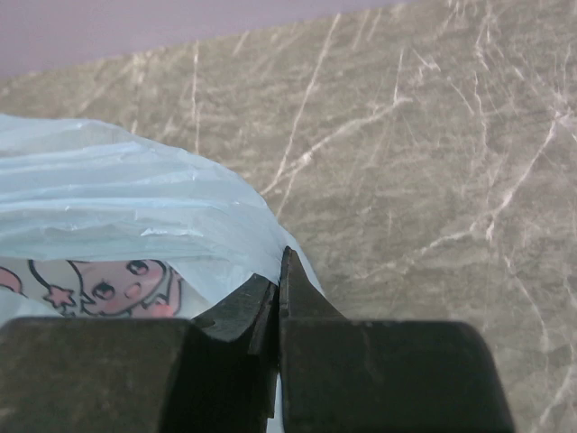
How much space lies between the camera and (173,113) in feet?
1.732

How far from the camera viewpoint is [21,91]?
66.0 centimetres

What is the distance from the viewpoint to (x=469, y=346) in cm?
3.2

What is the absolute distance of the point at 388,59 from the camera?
478mm

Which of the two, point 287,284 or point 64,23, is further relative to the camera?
point 64,23

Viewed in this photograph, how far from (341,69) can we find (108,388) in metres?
0.513

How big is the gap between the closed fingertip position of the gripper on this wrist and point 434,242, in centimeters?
24.6

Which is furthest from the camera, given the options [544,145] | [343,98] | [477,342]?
[343,98]

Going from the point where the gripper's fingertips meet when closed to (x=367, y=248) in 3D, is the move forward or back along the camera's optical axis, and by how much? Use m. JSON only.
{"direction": "forward", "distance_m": 0.213}

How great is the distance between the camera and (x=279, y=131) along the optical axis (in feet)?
1.519

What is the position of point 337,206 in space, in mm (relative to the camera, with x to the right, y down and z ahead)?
(47, -10, 393)

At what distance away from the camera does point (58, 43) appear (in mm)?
629

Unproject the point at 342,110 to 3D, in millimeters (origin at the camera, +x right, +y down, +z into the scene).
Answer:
(60, -134, 455)

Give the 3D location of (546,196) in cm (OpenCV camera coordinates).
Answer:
(24.8, -1.8, 34.5)

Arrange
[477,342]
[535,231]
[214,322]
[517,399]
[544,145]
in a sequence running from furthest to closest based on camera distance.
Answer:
1. [544,145]
2. [535,231]
3. [517,399]
4. [214,322]
5. [477,342]

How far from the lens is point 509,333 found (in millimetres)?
299

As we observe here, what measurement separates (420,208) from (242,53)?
376mm

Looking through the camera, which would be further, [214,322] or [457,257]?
[457,257]

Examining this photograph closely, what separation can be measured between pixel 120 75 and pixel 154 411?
697mm

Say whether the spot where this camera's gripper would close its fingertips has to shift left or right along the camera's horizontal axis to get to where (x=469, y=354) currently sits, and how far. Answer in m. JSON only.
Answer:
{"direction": "right", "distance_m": 0.021}

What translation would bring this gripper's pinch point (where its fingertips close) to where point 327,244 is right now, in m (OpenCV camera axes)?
(0.039, 0.012, 0.226)

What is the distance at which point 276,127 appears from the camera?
46.7 centimetres

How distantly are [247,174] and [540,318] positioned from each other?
0.335m

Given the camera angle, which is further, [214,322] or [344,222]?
[344,222]

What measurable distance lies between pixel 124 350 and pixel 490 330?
0.339 m

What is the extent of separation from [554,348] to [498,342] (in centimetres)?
4.1

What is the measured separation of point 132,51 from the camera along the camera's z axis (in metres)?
0.631
